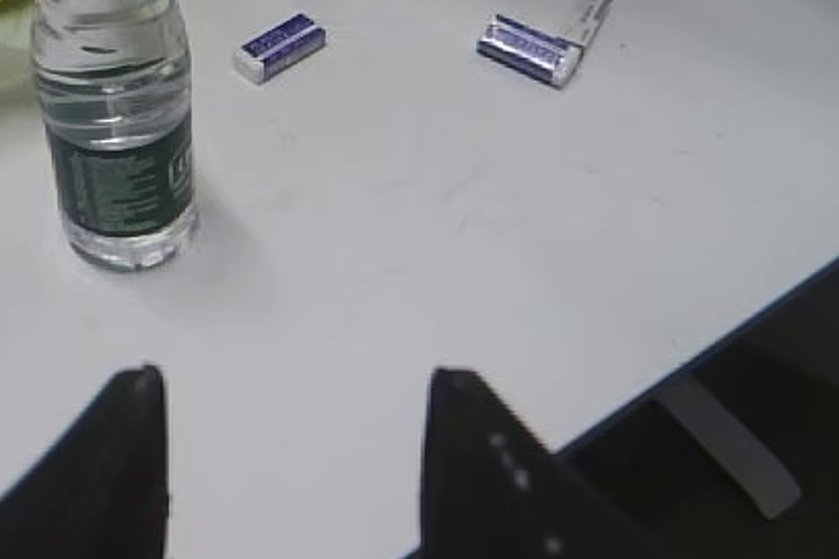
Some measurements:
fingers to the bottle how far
0.260 metres
